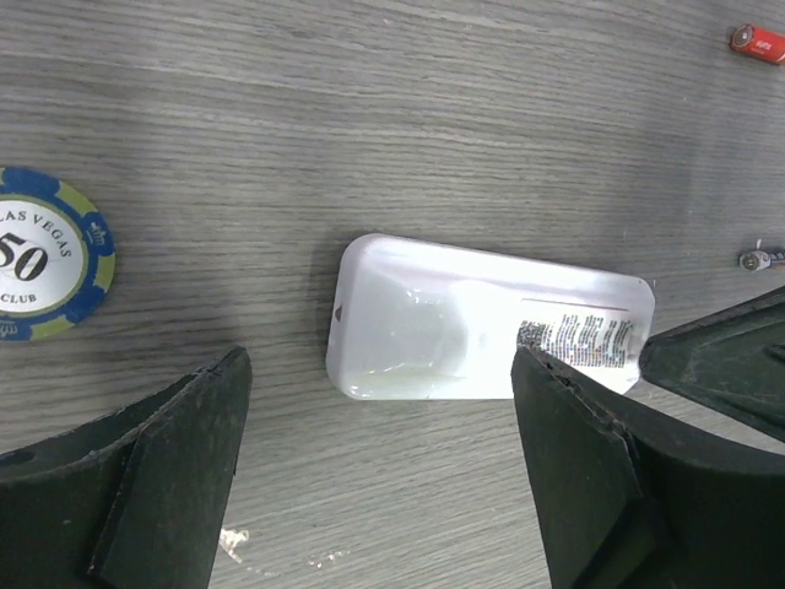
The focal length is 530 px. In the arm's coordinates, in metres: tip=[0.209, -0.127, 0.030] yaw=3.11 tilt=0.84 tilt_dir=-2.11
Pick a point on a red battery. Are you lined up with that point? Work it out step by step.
Red battery: pixel (756, 42)
Where the gripper would land if it went straight down: (382, 358)
Offset right in the picture ≈ 0.180 m
Offset up in the picture ≈ 0.114 m
Picture right, in the arm's axes = (cos(yaw), sin(yaw)) = (cos(3.11), sin(3.11)) = (-1.000, 0.032)
Picture up, in the arm's axes = (-sin(yaw), cos(yaw)) = (-0.032, -1.000)
Move = offset right · picture right + offset up · picture up = 0.180 · (-1.000, 0.032) + 0.114 · (-0.032, -1.000) = (-0.184, -0.108) m
New position = tip + move = (0.209, -0.127) + (-0.184, -0.108) = (0.025, -0.235) m
Distance to move = √((-0.184)² + (-0.108)²) = 0.213 m
Lined up (within 0.02 m)? 0.213 ≥ 0.02, so no
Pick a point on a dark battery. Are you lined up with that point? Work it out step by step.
Dark battery: pixel (758, 260)
Where the gripper would land if it went straight down: (382, 358)
Offset right in the picture ≈ 0.208 m
Offset up in the picture ≈ 0.019 m
Picture right, in the arm's axes = (cos(yaw), sin(yaw)) = (cos(3.11), sin(3.11)) = (-1.000, 0.032)
Picture up, in the arm's axes = (-sin(yaw), cos(yaw)) = (-0.032, -1.000)
Move = offset right · picture right + offset up · picture up = 0.208 · (-1.000, 0.032) + 0.019 · (-0.032, -1.000) = (-0.209, -0.012) m
New position = tip + move = (0.209, -0.127) + (-0.209, -0.012) = (0.000, -0.139) m
Distance to move = √((-0.209)² + (-0.012)²) = 0.209 m
Lined up (within 0.02 m)? 0.209 ≥ 0.02, so no
